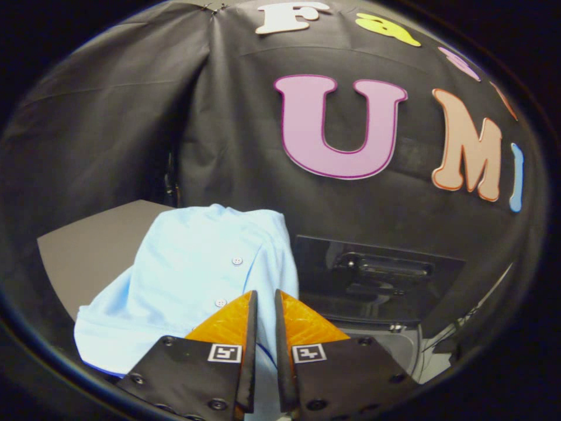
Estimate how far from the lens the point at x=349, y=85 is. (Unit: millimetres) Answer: Maybe 337 mm.
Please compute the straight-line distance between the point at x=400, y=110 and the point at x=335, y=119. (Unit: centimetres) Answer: Roughly 16.4 cm in a straight line.
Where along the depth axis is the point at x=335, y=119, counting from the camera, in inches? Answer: Somewhere near 14.9 in.
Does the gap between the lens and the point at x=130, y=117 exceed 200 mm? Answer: Yes
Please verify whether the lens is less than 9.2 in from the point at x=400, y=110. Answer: No
